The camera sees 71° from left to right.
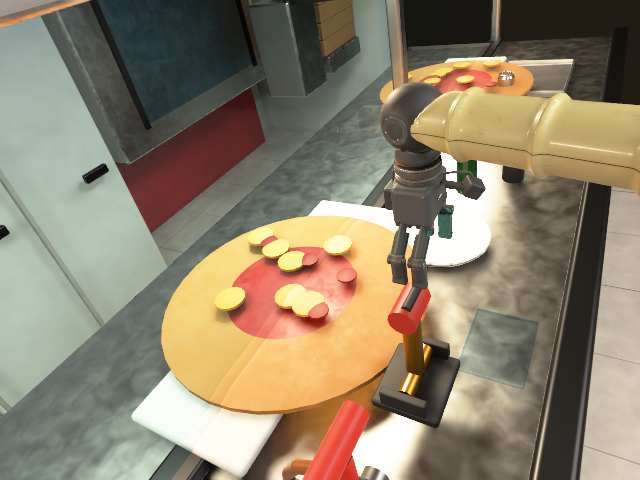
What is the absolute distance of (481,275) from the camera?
3.714 ft

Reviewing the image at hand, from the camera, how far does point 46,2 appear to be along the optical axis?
47.9 cm

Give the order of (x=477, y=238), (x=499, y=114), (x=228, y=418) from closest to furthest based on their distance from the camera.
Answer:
(x=499, y=114) → (x=228, y=418) → (x=477, y=238)

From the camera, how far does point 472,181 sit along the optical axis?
597 mm

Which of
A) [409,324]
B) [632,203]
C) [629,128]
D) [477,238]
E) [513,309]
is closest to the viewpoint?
[629,128]

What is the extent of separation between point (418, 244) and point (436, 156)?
0.121 m

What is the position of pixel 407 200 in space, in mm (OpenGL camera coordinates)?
(117, 53, -600)

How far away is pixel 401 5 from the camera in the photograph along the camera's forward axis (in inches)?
51.50

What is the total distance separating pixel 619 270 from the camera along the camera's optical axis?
2284mm

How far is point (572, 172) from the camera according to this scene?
0.427m

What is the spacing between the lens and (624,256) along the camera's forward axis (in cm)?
235.4

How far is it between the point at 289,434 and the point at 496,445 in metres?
0.382

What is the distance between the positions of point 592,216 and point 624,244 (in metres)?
1.563

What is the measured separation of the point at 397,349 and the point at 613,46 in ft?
6.803

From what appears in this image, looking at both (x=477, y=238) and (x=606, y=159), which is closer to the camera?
(x=606, y=159)

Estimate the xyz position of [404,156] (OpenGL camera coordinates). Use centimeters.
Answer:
(10.6, 10.5, -56.4)

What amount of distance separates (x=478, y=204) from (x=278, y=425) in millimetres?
882

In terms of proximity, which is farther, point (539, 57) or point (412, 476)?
point (539, 57)

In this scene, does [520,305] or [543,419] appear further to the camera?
[520,305]

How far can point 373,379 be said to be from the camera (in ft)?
2.882

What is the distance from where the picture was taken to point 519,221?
4.180 ft

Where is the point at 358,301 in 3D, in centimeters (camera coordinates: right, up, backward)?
(8.8, -14.1, -102.9)

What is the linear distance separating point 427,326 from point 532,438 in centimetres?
31.3
